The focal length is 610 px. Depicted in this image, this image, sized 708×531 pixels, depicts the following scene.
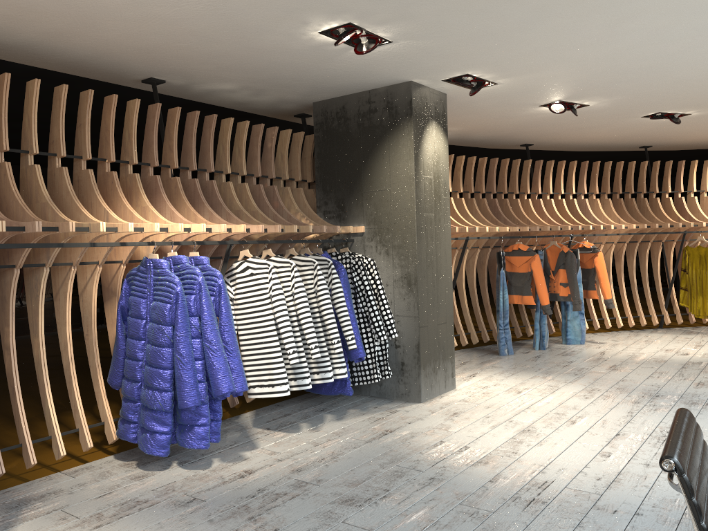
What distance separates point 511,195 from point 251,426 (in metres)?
5.32

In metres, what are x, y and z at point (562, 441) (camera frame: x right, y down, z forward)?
(1.41, 1.26, 4.15)

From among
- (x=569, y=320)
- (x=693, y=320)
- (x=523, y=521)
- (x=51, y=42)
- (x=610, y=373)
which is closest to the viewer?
(x=523, y=521)

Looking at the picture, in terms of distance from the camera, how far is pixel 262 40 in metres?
4.14

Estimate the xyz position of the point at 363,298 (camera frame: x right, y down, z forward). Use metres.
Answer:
(0.08, 0.37, 5.17)

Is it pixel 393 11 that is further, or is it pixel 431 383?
pixel 431 383

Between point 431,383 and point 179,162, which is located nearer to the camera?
point 431,383

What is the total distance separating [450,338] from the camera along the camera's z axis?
5725mm

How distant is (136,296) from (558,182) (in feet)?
21.9

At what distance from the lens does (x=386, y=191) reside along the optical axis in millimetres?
5443

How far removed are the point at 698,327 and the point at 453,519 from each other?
25.4 feet

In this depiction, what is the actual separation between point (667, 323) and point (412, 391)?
553cm

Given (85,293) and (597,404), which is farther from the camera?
(597,404)

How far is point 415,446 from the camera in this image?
4.15m

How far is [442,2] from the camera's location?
11.8 ft

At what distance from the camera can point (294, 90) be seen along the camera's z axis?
17.9 ft

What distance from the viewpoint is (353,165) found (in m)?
5.65

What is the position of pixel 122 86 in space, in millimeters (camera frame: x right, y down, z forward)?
(-2110, -1540, 5592)

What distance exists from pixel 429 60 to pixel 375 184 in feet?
4.06

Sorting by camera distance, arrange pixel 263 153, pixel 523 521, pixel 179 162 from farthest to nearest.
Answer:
pixel 179 162 > pixel 263 153 > pixel 523 521

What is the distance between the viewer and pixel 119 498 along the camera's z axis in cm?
343

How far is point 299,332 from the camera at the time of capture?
4.58 m

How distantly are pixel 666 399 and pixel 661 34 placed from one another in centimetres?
293
